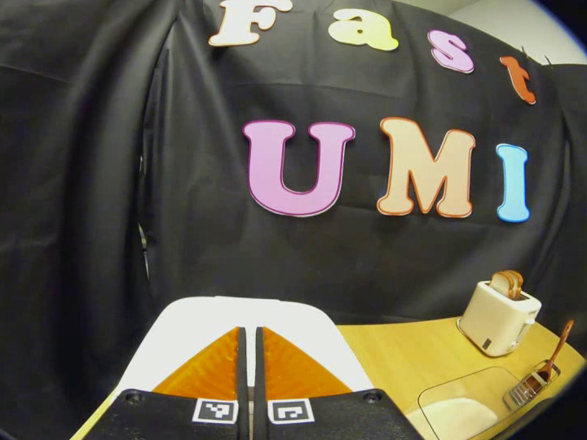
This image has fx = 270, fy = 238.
From the lens, pixel column 248, row 219 is about 25.2in away.
The picture puts pixel column 205, row 217 at a depth of 25.1in.
Between pixel column 86, row 325 and pixel column 361, row 285, the nearer to the camera turns out to be pixel column 86, row 325.
